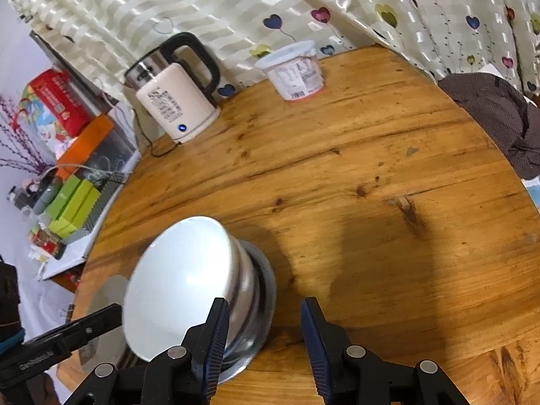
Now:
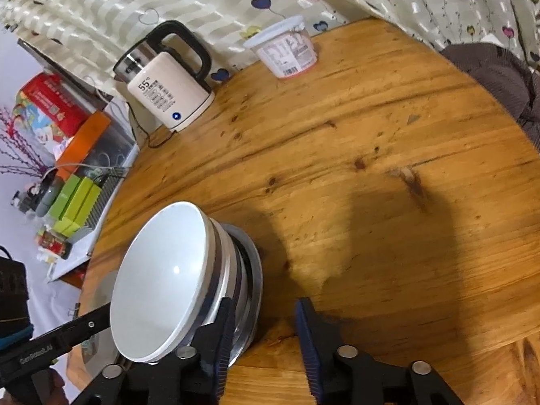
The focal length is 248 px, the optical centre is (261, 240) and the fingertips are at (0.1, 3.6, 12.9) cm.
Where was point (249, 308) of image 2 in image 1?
[262, 318]
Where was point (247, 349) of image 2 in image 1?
[256, 356]
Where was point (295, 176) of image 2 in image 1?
[300, 198]
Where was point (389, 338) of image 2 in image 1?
[389, 344]
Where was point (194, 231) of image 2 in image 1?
[214, 244]
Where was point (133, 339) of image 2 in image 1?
[145, 342]
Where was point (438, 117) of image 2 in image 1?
[434, 151]
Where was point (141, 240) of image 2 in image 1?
[157, 249]
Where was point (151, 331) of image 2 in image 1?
[161, 335]
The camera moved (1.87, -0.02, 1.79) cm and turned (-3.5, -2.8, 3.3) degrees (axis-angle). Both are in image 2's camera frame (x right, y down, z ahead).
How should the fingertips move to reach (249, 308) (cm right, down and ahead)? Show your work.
Same point in image 1: (262, 318)
Lens distortion: small
Without the rotation = (262, 318) rotated by (3.5, 2.8, -3.3) degrees = (278, 301)
Disparity in x = 278 - 249 = 29 px
Pixels from centre = 278 - 261 = 17 px
Depth = (focal length * move right - pixels from centre * move ahead) / disparity = (248 * 1.87 - 17 * 1.79) / 29 = (463.76 - 30.43) / 29 = 433.33 / 29 = 14.9 cm
Right of the camera: about -0.7 cm
Down from the camera: about 4.3 cm
From the fingertips = (right, down, depth) - fingertips = (-0.7, 4.3, 14.9) - (0.1, 3.6, 12.9) = (-0.8, 0.7, 2.0) cm
If I closed now, would that point be between the fingertips? no
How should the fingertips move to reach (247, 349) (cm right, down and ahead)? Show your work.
Same point in image 1: (256, 356)
Lens distortion: small
Without the rotation = (256, 356) rotated by (3.5, 2.8, -3.3) degrees = (274, 338)
Disparity in x = 274 - 247 = 27 px
Pixels from centre = 274 - 261 = 13 px
Depth = (focal length * move right - pixels from centre * move ahead) / disparity = (248 * 1.87 - 13 * 1.79) / 27 = (463.76 - 23.27) / 27 = 440.49 / 27 = 16.3 cm
Right of the camera: about -1.0 cm
Down from the camera: about 7.7 cm
From the fingertips = (right, down, depth) - fingertips = (-1.0, 7.7, 16.3) - (0.1, 3.6, 12.9) = (-1.1, 4.1, 3.4) cm
If I closed now, would that point be between the fingertips? no
